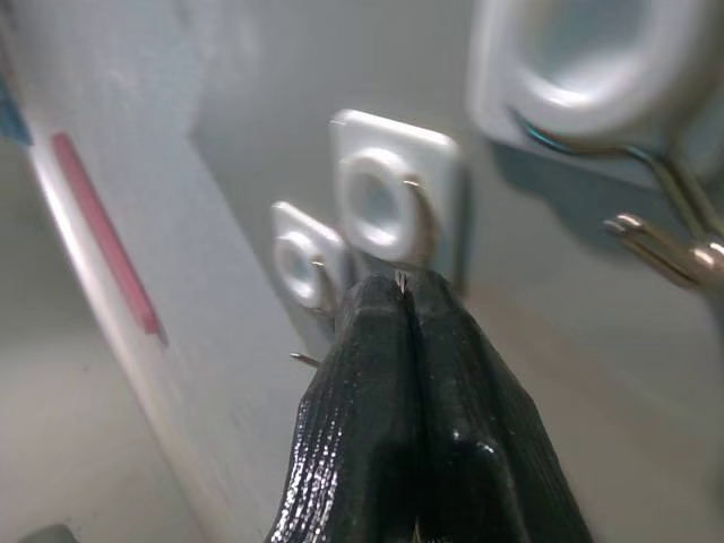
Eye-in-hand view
For the spot at [198, 17] and the spot at [477, 260], which is farther from the camera? Reply in plain English.
=> Between the spot at [198, 17] and the spot at [477, 260], the more distant from the lens is the spot at [198, 17].
For the spot at [706, 210] and the spot at [329, 84], which is farther from the camera? Reply in plain English.
=> Between the spot at [706, 210] and the spot at [329, 84], the more distant from the lens is the spot at [329, 84].
For the spot at [675, 232] and the spot at [422, 95], which is farther from the camera? Reply in plain English.
=> Between the spot at [675, 232] and the spot at [422, 95], the more distant from the lens is the spot at [422, 95].
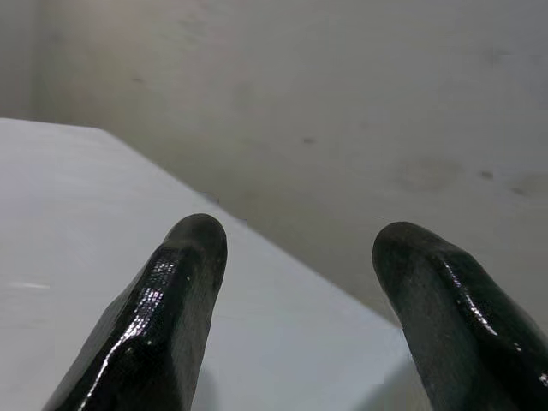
For the spot at [226, 50] and the spot at [190, 220], which is farther from the camera? Reply in plain English.
=> Between the spot at [226, 50] and the spot at [190, 220], the more distant from the lens is the spot at [226, 50].
For the spot at [185, 98] and the spot at [187, 390], which is farther from the camera? Reply in plain English.
=> Between the spot at [185, 98] and the spot at [187, 390], the more distant from the lens is the spot at [185, 98].
For the spot at [350, 387] and the spot at [178, 43], which is farther from the camera? Reply in plain English.
=> Between the spot at [350, 387] and the spot at [178, 43], the more distant from the lens is the spot at [178, 43].
